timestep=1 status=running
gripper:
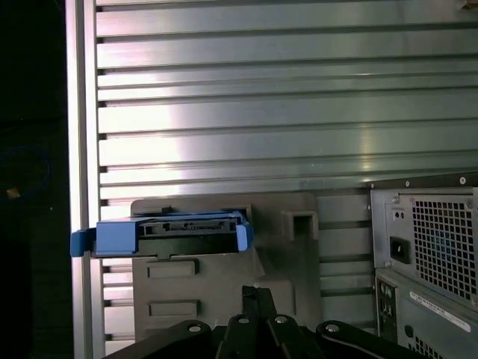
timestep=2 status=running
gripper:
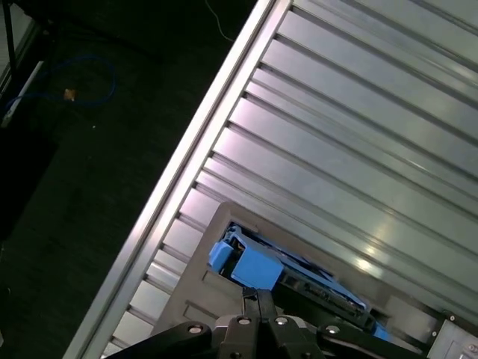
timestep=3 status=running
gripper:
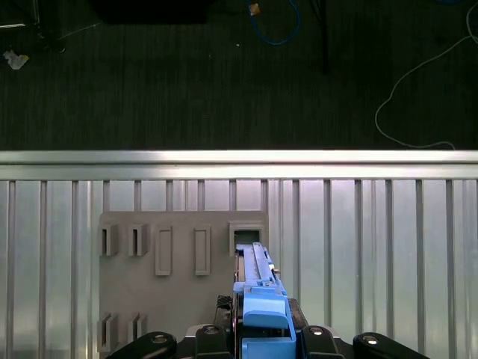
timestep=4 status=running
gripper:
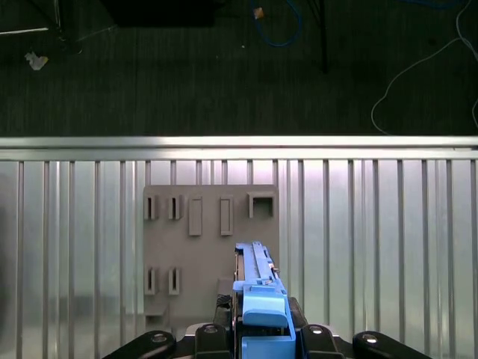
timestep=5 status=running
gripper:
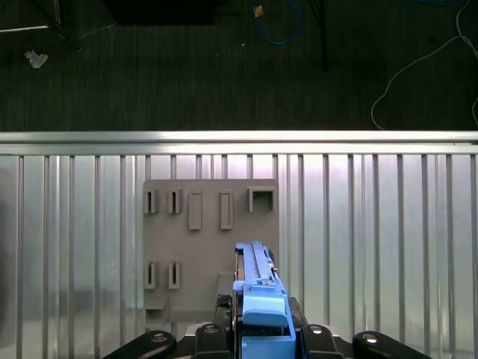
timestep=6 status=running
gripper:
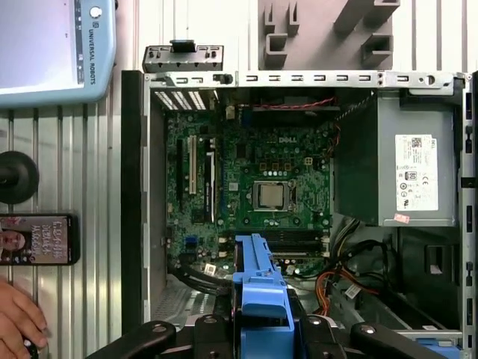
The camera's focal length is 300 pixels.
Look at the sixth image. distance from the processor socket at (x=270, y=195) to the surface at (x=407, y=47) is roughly 321 mm
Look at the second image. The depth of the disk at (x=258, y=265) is 180 mm.
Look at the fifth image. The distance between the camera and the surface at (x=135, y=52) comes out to 1269 mm.
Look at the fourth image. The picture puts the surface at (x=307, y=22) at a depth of 1287 mm.
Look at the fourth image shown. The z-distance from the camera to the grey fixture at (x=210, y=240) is 447 mm.
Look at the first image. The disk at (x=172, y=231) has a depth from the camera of 197 mm.
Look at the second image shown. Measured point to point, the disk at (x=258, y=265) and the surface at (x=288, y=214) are 167 mm apart.
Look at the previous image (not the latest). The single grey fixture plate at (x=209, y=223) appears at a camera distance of 447 mm.
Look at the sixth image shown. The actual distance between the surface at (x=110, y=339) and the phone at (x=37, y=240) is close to 191 mm.
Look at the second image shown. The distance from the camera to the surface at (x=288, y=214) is 339 mm.
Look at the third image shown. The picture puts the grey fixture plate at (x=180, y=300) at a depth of 358 mm.
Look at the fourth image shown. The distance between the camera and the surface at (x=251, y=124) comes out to 1275 mm.
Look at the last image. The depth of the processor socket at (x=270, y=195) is 432 mm.
